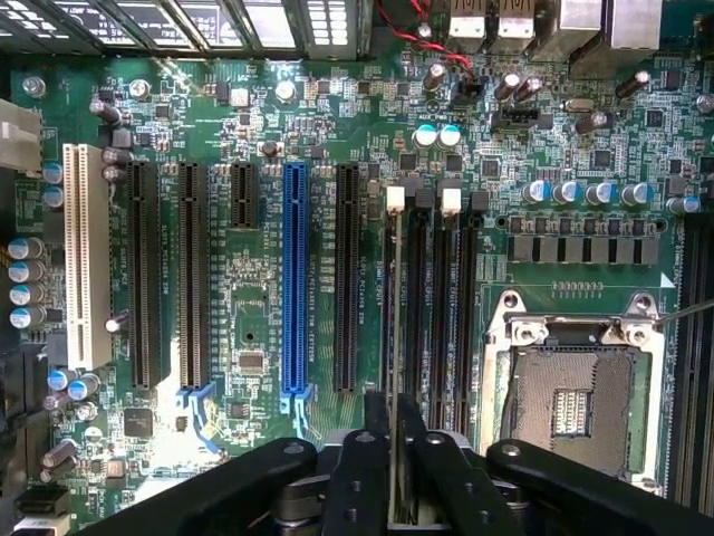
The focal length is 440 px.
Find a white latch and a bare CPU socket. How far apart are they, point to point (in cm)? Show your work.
White latch: pixel (394, 199), depth: about 16.2 cm
Bare CPU socket: pixel (569, 391), depth: about 18.2 cm
Offset in the image plane: about 10.7 cm
Depth offset = 18.2 - 16.2 = 2.0 cm
Total distance = sqrt(offset in the image plane^2 + depth offset^2) = sqrt(10.7^2 + 2.0^2) = 10.9 cm
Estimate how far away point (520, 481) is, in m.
0.094
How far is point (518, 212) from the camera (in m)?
0.178
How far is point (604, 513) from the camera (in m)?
0.079
